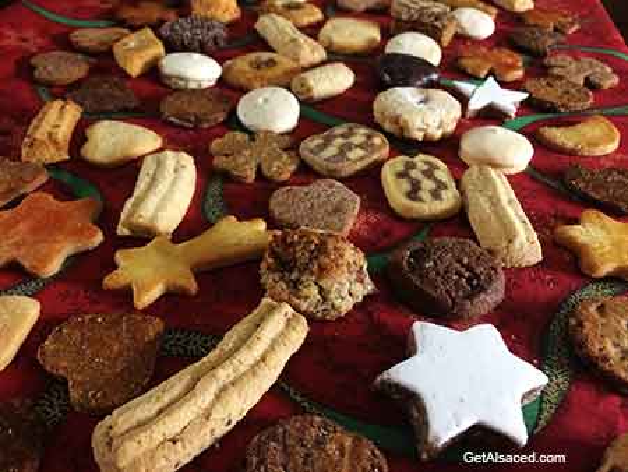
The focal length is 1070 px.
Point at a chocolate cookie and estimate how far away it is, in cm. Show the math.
Location: (447, 278)
Edge pixels: (388, 266), (504, 288)
Size in pixels = √((504 − 388)² + (288 − 266)²) = 118 px
Physical size ≈ 4.4 cm
Depth = focal length × physical size ÷ size in pixels = 1070 × 4.4 ÷ 118 = 39.9 cm
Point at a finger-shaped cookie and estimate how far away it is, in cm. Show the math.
Location: (159, 196)
Edge pixels: (134, 235), (186, 154)
Size in pixels = √((186 − 134)² + (235 − 154)²) = 96 px
Physical size ≈ 3.9 cm
Depth = focal length × physical size ÷ size in pixels = 1070 × 3.9 ÷ 96 = 43.5 cm
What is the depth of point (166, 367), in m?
0.38
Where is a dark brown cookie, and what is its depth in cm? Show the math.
Location: (103, 358)
Edge pixels: (49, 372), (159, 342)
Size in pixels = √((159 − 49)² + (372 − 342)²) = 114 px
Physical size ≈ 4.0 cm
Depth = focal length × physical size ÷ size in pixels = 1070 × 4.0 ÷ 114 = 37.5 cm
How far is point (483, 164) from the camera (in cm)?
47.3
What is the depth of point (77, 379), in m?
0.37
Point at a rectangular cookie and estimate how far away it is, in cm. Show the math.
Location: (498, 218)
Edge pixels: (469, 168), (528, 266)
Size in pixels = √((528 − 469)² + (266 − 168)²) = 114 px
Physical size ≈ 4.6 cm
Depth = focal length × physical size ÷ size in pixels = 1070 × 4.6 ÷ 114 = 43.2 cm
